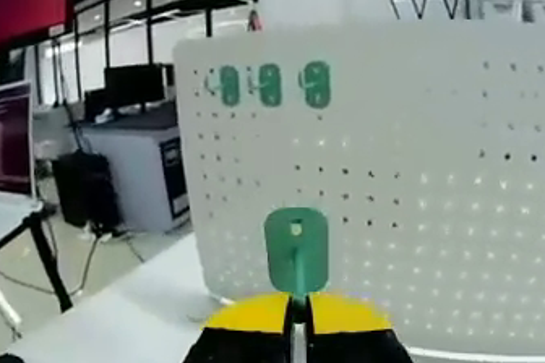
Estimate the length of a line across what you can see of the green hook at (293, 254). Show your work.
Physical size ≈ 2.5 cm
Endpoints: (268, 254), (328, 254)
Apparent size = 328 - 268 = 60 px
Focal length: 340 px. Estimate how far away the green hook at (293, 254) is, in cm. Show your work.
Distance = focal length × physical size / apparent size = 340 × 2.5 / 60 = 14.2 cm
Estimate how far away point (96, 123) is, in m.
2.424
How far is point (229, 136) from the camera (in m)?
0.386
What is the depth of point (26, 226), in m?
0.473
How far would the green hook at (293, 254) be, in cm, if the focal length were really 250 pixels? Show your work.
Distance = focal length × physical size / apparent size = 250 × 2.5 / 60 = 10.4 cm
